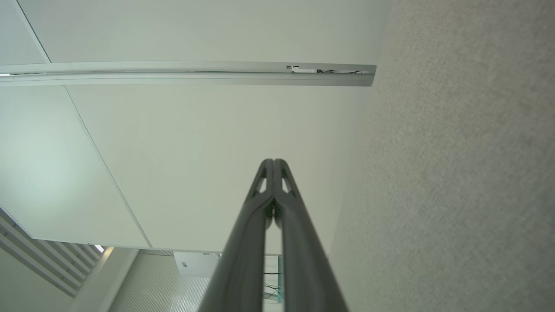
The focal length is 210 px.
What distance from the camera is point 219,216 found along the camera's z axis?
1046 mm

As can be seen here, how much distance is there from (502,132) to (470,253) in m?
0.090

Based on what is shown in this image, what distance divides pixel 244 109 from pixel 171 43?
0.287 metres

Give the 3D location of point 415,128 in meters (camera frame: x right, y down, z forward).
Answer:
(0.145, -0.026, 0.220)

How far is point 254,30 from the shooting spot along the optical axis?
0.588 m

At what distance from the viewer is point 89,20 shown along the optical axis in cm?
60.4

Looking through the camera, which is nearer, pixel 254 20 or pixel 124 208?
pixel 254 20

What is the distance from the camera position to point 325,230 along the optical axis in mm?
1065

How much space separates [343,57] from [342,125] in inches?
8.60

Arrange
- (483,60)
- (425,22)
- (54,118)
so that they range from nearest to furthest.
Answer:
(483,60)
(425,22)
(54,118)

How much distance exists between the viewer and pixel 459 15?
6.42 inches

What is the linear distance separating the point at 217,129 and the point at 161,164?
1.051 ft

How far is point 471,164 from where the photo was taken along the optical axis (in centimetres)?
15.1

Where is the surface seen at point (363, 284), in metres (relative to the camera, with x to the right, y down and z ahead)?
(0.148, 0.223, 0.356)

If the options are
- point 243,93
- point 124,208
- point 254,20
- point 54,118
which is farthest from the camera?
point 124,208

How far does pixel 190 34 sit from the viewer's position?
605mm

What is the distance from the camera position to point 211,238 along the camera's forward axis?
1.156 meters

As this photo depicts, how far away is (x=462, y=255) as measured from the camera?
0.513ft

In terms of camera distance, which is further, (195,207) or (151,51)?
(195,207)

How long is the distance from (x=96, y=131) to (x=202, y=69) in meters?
0.542

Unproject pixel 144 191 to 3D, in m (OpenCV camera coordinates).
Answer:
(-0.617, 0.179, 0.987)

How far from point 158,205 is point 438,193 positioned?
1.141 meters
